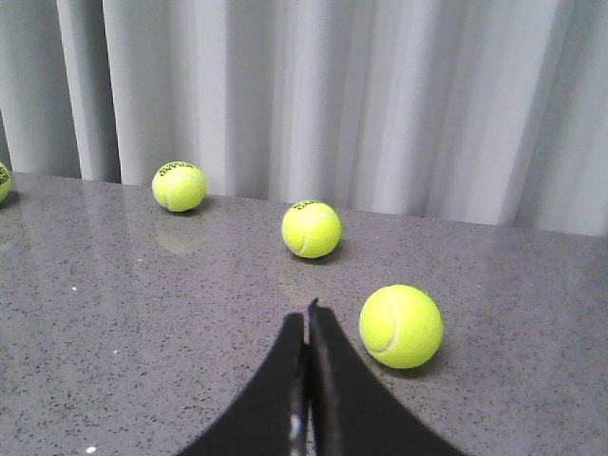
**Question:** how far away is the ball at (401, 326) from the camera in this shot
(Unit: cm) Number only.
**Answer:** 35.6

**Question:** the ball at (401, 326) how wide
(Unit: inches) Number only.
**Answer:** 2.6

